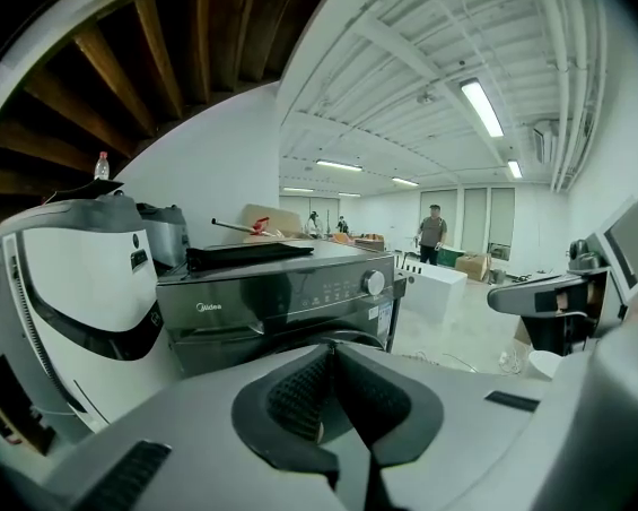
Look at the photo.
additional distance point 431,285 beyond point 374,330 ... 1.62 meters
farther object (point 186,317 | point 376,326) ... point 376,326
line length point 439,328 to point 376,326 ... 2.15 meters
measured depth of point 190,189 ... 1.43 meters
